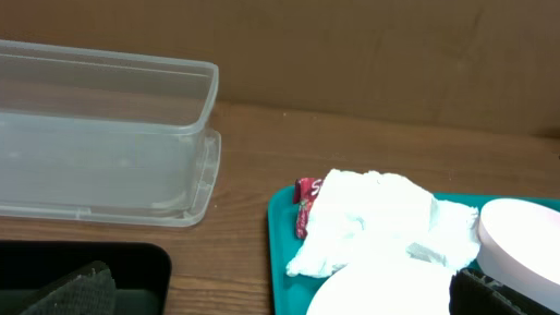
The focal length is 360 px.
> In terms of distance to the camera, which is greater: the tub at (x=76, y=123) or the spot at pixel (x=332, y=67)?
the spot at pixel (x=332, y=67)
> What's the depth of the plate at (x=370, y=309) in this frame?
26.9 cm
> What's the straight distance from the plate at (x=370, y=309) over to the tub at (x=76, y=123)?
26.9 cm
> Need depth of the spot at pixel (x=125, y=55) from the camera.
43.7 cm
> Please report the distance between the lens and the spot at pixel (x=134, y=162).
30.1 cm
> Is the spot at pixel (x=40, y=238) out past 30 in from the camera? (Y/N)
N
